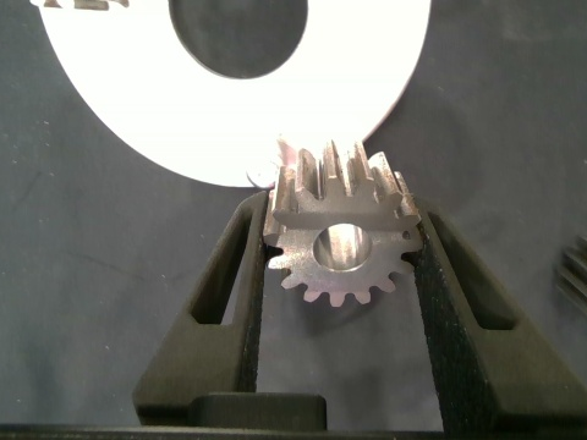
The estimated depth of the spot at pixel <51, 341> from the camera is 217 millimetres.
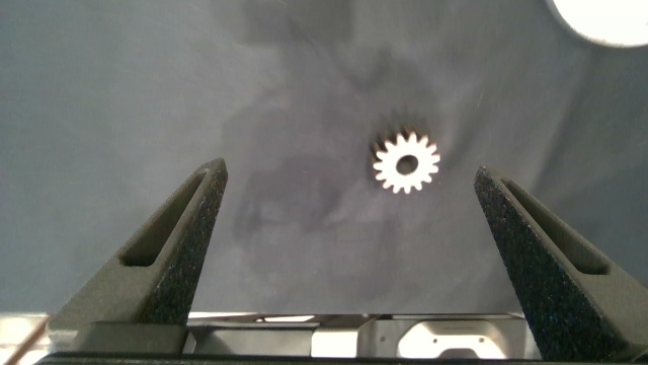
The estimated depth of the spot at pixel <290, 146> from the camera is 227 millimetres.
